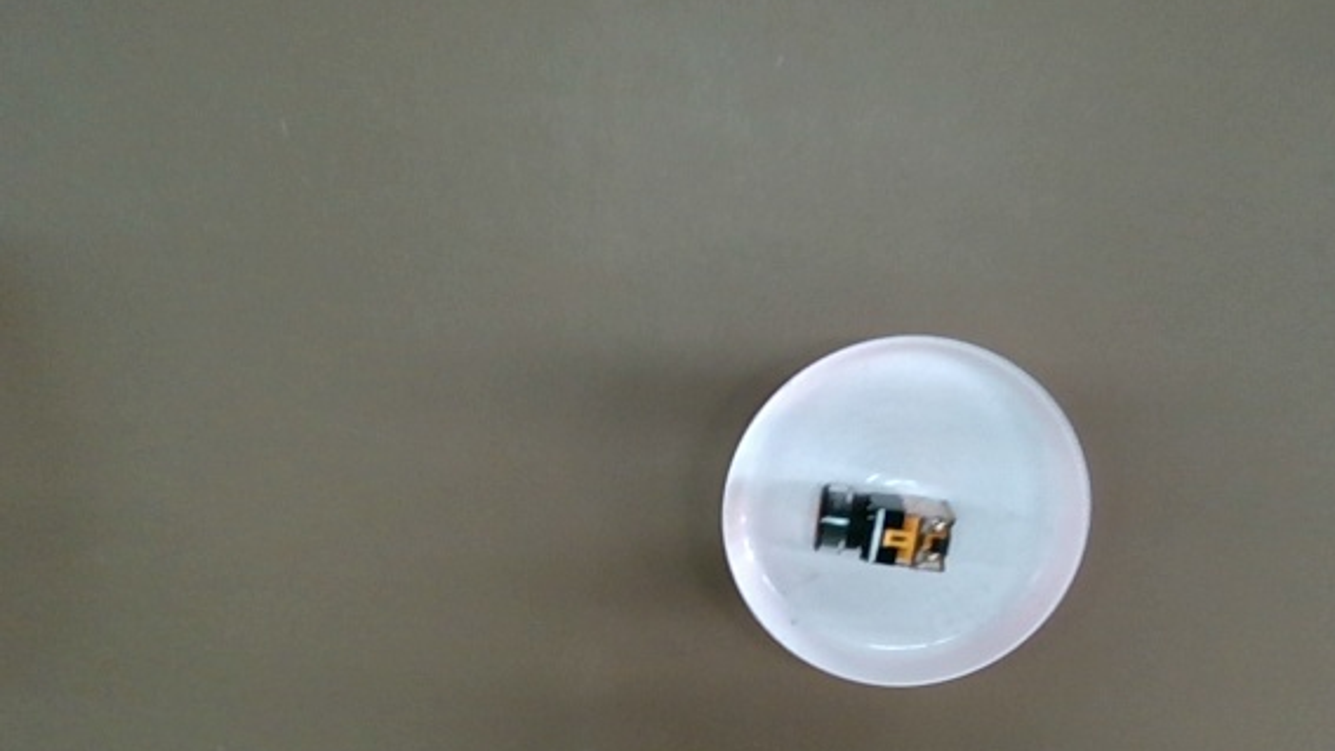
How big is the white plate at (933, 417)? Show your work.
Real span ≈ 18.5 cm
Edge pixels: (724, 512), (1088, 512)
Apparent span = 1088 - 724 = 364 px
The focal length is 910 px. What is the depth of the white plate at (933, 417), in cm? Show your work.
Distance from the camera = focal length · real span / apparent span = 910 · 18.5 / 364 = 46.2 cm
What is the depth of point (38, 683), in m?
0.518
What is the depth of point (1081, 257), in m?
0.444
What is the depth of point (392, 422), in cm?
47.3
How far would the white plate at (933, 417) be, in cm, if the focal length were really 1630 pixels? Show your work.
Distance from the camera = focal length · real span / apparent span = 1630 · 18.5 / 364 = 82.8 cm
